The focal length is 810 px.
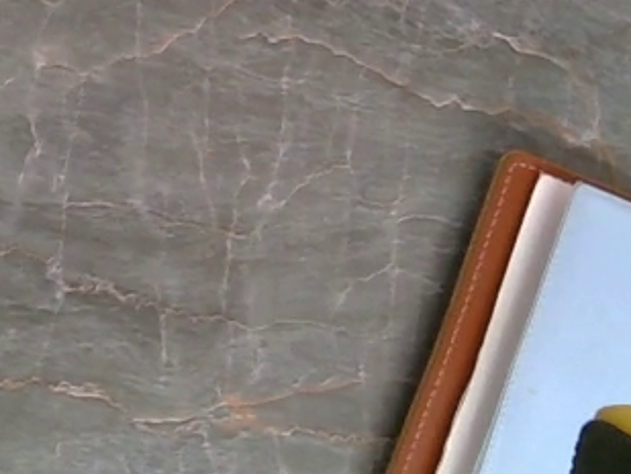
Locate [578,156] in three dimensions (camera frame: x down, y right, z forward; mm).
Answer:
(-23, 73, 240)

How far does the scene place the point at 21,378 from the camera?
201mm

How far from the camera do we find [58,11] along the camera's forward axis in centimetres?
19.2

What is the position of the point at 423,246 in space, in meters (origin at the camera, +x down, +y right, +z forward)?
(0.002, 0.029, 0.230)

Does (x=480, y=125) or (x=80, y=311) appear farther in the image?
(x=480, y=125)

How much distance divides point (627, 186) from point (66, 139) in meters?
0.16

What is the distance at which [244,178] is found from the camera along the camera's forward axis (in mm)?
212

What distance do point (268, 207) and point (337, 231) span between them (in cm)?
2.0

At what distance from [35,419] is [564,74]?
0.17 m

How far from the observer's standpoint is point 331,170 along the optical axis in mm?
219

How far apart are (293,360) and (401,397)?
0.03m

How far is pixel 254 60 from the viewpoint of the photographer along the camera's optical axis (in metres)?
0.21

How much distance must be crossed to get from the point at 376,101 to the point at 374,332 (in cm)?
6.2

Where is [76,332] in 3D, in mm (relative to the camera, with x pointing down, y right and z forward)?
(25, -61, 204)

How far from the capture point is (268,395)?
8.71 inches

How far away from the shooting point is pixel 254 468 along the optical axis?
22.3 cm

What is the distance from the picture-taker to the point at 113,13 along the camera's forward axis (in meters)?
0.20

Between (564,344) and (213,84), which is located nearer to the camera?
(213,84)

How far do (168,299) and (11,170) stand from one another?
0.05 metres

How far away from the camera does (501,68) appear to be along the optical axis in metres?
0.23
